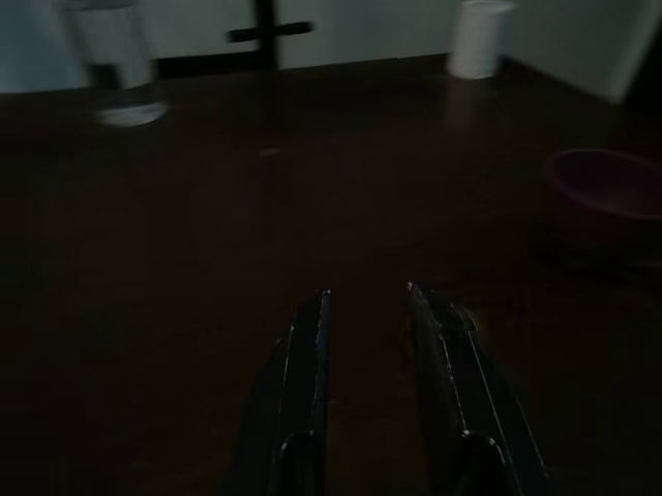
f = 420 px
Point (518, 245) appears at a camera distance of 322 mm.
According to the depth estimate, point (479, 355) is 81 mm from the camera.
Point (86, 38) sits 421 mm from the camera.
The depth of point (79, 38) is 426 mm.
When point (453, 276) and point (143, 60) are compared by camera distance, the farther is point (143, 60).
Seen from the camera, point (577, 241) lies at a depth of 303 mm.
